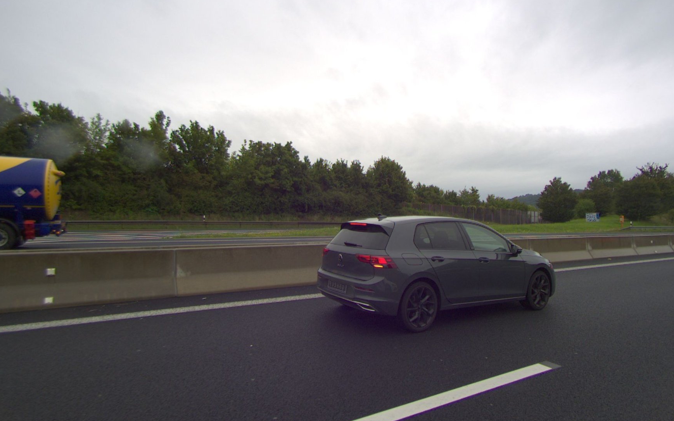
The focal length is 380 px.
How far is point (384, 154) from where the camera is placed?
68.8 metres

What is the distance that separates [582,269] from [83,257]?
11787mm

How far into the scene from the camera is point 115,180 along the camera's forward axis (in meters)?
38.8

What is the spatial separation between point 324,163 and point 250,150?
1250 centimetres

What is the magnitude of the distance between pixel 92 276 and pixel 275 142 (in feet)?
160

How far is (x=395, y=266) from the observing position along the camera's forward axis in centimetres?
474

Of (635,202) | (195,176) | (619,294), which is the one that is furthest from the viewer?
(635,202)

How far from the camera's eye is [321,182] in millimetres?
59982

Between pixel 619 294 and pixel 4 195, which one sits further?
pixel 4 195

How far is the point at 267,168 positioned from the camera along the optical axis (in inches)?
1963

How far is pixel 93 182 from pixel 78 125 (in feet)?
103

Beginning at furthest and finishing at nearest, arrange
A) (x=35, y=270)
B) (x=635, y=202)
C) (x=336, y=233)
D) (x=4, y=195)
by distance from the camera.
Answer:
(x=635, y=202)
(x=4, y=195)
(x=35, y=270)
(x=336, y=233)

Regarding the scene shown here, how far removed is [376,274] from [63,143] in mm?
43630

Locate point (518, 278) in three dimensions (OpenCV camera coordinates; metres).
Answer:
(2.86, 1.03, 6.08)

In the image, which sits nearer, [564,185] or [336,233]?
[336,233]

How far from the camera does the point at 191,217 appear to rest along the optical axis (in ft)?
139

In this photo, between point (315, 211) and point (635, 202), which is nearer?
point (315, 211)

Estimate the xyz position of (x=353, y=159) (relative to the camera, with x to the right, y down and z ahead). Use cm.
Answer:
(272, -834, 6573)

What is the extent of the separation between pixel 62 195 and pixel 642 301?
1736cm

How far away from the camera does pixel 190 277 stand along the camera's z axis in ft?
22.3

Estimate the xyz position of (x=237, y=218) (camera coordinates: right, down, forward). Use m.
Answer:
(-11.05, 0.89, 42.33)

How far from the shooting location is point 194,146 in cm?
4559

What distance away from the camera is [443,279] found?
5.17 m
